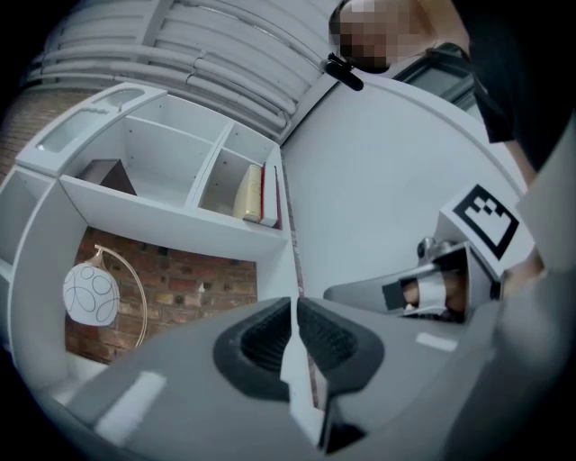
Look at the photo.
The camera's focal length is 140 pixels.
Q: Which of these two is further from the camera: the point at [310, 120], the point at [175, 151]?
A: the point at [310, 120]
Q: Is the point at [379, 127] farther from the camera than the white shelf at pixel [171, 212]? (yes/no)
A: yes
